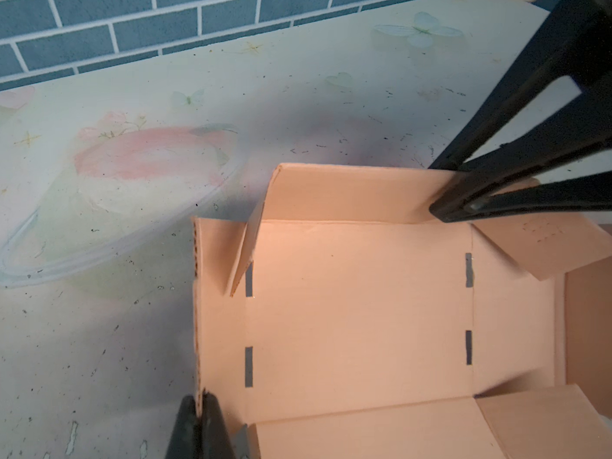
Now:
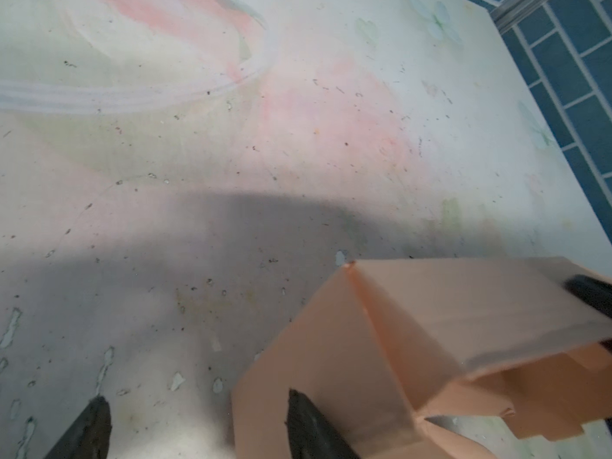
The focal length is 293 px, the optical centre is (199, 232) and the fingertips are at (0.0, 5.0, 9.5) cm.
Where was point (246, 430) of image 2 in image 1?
out of view
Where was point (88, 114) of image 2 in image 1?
[109, 259]
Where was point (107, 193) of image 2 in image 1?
[128, 313]
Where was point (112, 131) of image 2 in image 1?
[127, 265]
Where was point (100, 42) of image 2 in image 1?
[113, 206]
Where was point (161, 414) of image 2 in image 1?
out of view
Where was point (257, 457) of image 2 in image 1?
out of view
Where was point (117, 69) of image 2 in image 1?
[126, 219]
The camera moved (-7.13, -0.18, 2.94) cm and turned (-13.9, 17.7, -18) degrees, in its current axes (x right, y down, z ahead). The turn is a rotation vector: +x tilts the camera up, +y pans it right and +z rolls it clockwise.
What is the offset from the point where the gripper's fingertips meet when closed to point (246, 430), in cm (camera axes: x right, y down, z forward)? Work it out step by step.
Match in image 1: out of view, so can't triangulate
Depth by eye ≈ 13.7 cm
Right of the camera ≈ 2.2 cm
Down from the camera ≈ 8.6 cm
Offset = (right, down, depth) − fingertips = (2.2, 8.6, 13.7) − (0.0, 5.0, 9.5) = (2.2, 3.6, 4.2) cm
Between the fingers? no
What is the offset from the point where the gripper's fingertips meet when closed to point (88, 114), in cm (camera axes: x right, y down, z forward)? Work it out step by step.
Match in image 1: (109, 259)
Lens distortion: small
Corrected for the turn = (109, 259) rotated by (13.9, -17.7, 18) degrees = (1, 136)
Parallax in x = 1 − 88 = -87 px
Pixels from centre = 1 − 199 = -198 px
Depth = (focal length × move right − pixels from centre × move ahead) ÷ parallax = (293 × (-7.13) − (-198) × 2.94) ÷ (-87) = (-2089.09 − (-582.12)) ÷ (-87) = -1506.97 ÷ (-87) = 17.3 cm
Right of the camera ≈ -6.6 cm
Down from the camera ≈ -6.6 cm
Offset = (right, down, depth) − fingertips = (-6.6, -6.6, 17.3) − (0.0, 5.0, 9.5) = (-6.6, -11.6, 7.8) cm
Between the fingers? no
